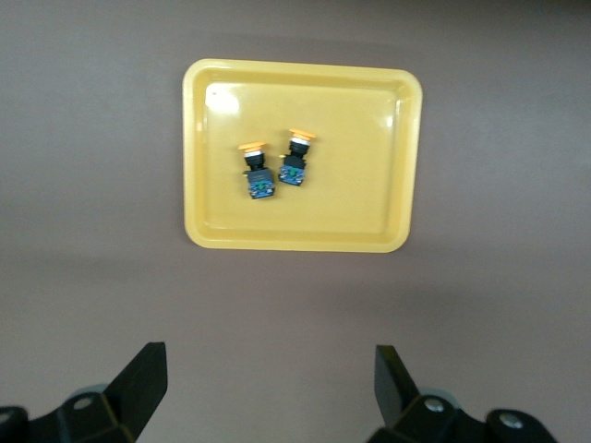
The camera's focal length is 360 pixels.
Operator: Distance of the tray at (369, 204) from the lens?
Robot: 0.559 metres
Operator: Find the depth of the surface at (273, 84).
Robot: 0.518 metres
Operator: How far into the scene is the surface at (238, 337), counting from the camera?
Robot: 0.587 metres
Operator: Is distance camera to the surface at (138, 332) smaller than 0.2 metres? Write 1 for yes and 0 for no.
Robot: 0
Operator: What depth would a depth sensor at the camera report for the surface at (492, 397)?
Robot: 0.633 metres
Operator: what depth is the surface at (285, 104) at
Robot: 0.524 metres
